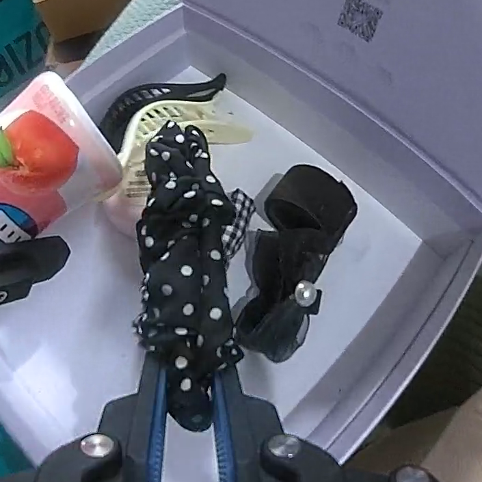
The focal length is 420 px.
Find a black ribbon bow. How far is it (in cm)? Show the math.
Pixel: (293, 281)
Edges: (250, 350), (322, 169)
Apparent span = √((322 - 250)² + (350 - 169)²) = 195 px
Real span ≈ 9.5 cm
Depth = focal length · real span / apparent span = 420 · 9.5 / 195 = 20.5 cm
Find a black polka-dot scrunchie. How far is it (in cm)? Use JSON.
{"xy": [184, 253], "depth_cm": 13.0}
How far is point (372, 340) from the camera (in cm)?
20.8
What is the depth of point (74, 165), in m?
0.126
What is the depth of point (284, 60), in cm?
21.3
